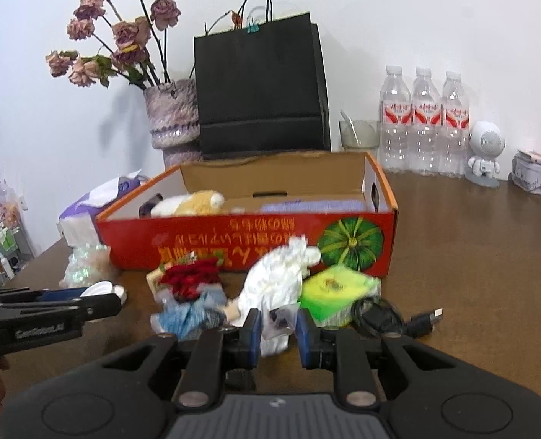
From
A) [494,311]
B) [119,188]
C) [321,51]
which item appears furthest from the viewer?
[321,51]

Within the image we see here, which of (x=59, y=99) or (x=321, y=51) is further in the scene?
(x=59, y=99)

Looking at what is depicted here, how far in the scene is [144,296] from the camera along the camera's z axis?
0.269m

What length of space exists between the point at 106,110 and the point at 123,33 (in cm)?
42.6

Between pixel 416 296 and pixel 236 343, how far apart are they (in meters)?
0.195

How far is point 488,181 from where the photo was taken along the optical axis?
1.507 ft

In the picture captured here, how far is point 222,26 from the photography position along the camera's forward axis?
1.762 feet

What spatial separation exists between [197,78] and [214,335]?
1.847ft

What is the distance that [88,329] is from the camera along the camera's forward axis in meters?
0.227

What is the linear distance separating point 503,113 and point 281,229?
0.594 meters

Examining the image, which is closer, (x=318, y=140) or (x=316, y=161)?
(x=316, y=161)

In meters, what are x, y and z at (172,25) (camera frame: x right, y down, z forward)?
(-0.194, -0.392, 0.444)

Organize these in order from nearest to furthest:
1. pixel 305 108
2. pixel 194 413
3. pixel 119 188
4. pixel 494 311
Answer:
pixel 194 413 → pixel 494 311 → pixel 119 188 → pixel 305 108

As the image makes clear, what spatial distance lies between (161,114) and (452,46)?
2.102 feet

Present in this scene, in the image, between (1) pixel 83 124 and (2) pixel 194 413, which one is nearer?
(2) pixel 194 413

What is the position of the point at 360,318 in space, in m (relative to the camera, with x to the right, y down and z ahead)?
(0.063, 0.069, 0.185)

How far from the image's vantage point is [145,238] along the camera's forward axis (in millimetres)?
286

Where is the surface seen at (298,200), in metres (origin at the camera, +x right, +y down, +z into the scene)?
(0.043, -0.031, 0.447)

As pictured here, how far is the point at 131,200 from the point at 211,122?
0.870 ft

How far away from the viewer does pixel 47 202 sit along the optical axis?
1.067 meters

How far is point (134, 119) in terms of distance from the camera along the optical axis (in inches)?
28.99

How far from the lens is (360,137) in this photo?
20.82 inches

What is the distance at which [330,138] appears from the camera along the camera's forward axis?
569mm
